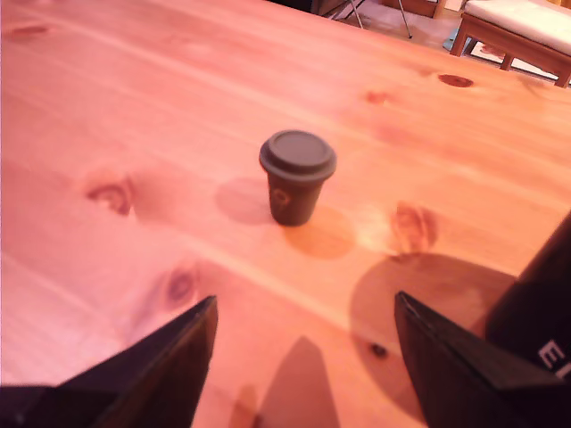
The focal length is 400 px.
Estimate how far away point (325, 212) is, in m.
0.22
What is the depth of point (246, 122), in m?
0.27
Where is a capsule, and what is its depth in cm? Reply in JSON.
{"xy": [297, 176], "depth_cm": 18.0}
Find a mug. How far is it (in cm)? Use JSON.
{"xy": [536, 312], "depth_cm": 14.1}
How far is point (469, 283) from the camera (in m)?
0.19
